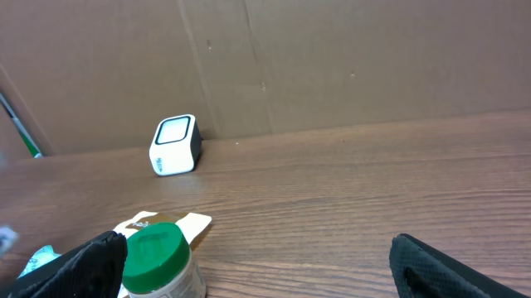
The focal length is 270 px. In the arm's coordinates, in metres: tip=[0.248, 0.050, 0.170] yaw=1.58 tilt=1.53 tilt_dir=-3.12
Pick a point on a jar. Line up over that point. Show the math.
Jar: pixel (163, 276)
Going straight down, the gripper lands: below the image
Gap right in the image ≈ -0.114 m
Gap up in the image ≈ 0.091 m
Image right, in the arm's axes = (cos(yaw), sin(yaw)) = (cos(1.58), sin(1.58)) = (-0.009, 1.000)
Image up, in the arm's axes = (-sin(yaw), cos(yaw)) = (-1.000, -0.009)
Move = gap right * image right + gap up * image up = -0.114 * (-0.009, 1.000) + 0.091 * (-1.000, -0.009) = (-0.090, -0.115) m
Target = tip + move = (0.248, 0.050) + (-0.090, -0.115) = (0.158, -0.065) m
Length of the move = sqrt((-0.090)^2 + (-0.115)^2) = 0.146 m
Lined up before the move (within 0.02 m)? 0.146 >= 0.02, so no
